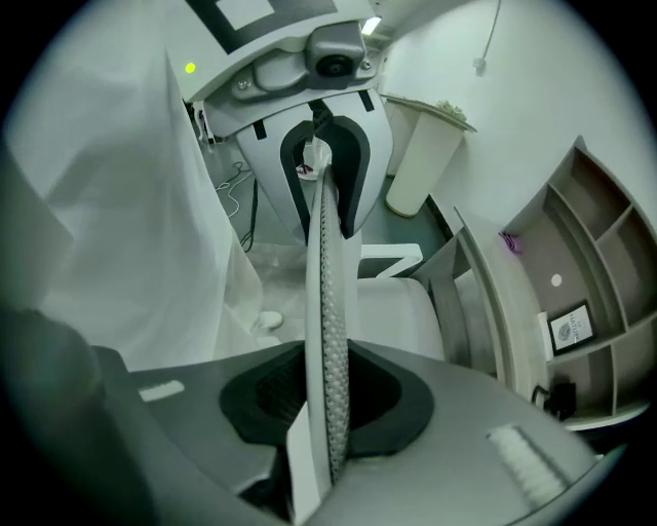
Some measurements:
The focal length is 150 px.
| the surface at (415, 213) range from camera | 112 cm |
| distance from camera to the surface at (275, 355) | 8 cm |
| the surface at (440, 231) camera depth | 110 cm |
| distance from the surface at (253, 213) to the surface at (415, 213) | 122 cm |
| nearest pick (the surface at (339, 119), the surface at (253, 213)) | the surface at (339, 119) |
| the surface at (443, 209) range from camera | 106 cm |
| viewer distance to the surface at (457, 175) | 89 cm |
